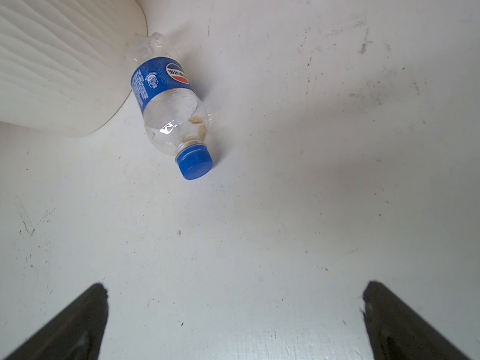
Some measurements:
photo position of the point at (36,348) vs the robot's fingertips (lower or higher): Lower
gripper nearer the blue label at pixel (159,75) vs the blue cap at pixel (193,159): The blue cap
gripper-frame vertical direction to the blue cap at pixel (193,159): Down
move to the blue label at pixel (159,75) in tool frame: Left by 0.073 m / up by 0.040 m / forward by 0.191 m
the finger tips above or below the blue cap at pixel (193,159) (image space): Below
